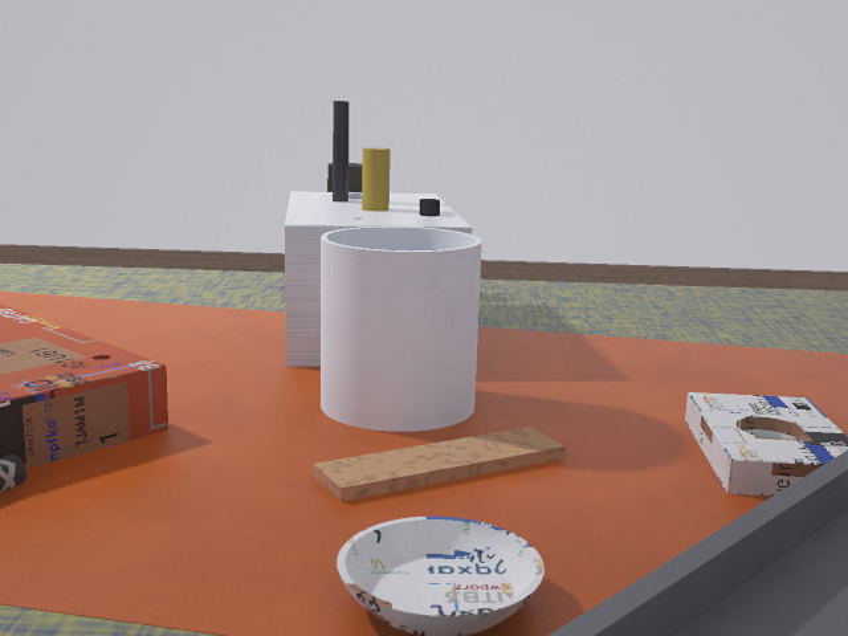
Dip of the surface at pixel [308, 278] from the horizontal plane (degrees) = 90°
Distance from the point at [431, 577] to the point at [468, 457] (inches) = 3.3 inches
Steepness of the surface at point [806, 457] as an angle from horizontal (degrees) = 2°
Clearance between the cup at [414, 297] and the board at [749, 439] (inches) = 3.5 inches
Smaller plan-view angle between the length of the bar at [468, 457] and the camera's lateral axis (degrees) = 29°
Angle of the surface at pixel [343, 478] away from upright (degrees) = 89°
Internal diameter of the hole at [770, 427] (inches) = 1.0 inches
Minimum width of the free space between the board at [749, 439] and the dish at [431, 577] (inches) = 3.8 inches
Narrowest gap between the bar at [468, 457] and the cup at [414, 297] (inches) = 0.9 inches
